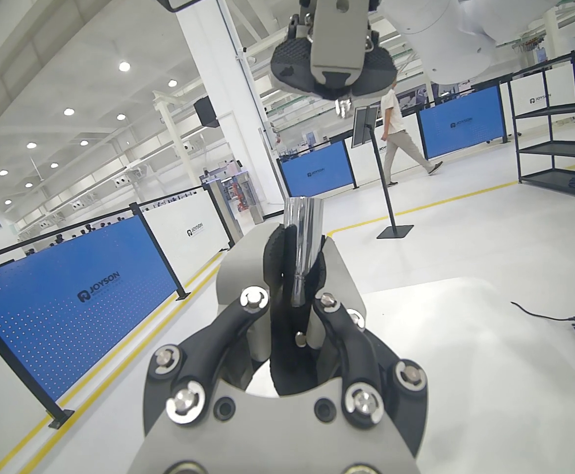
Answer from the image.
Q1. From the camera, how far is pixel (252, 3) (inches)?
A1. 168.5 inches

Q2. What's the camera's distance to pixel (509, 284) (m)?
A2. 1.272 meters

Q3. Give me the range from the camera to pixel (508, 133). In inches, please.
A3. 168.4 inches

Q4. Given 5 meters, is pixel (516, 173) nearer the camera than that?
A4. yes

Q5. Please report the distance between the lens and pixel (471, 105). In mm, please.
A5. 4270 millimeters

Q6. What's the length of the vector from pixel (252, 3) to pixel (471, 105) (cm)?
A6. 449.3 centimeters

